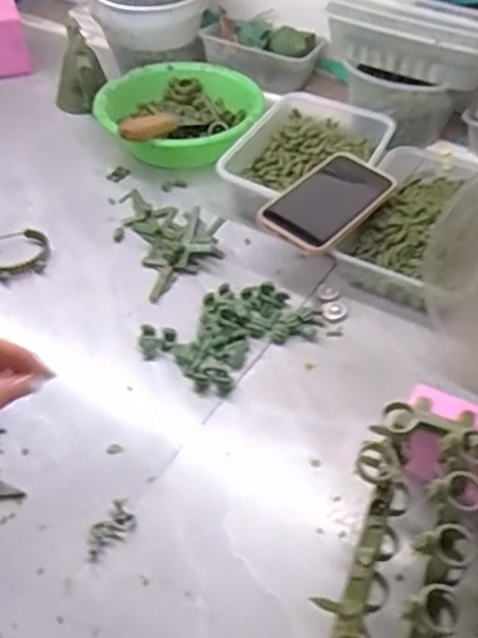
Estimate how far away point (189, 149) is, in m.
0.818
